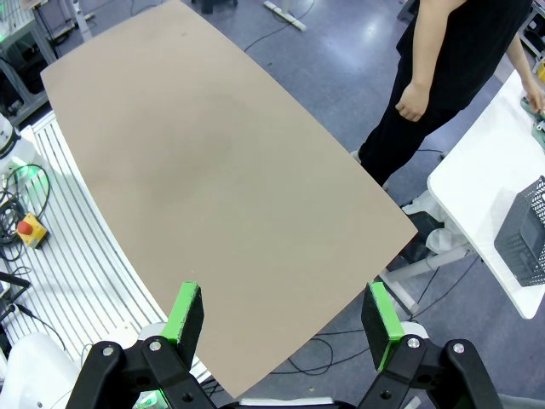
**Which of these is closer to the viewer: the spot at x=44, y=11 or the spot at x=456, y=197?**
the spot at x=456, y=197

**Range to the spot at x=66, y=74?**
32 inches

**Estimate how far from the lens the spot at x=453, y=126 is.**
82 inches

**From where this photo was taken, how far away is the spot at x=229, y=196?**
28 inches

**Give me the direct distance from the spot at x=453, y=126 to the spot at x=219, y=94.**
80 inches

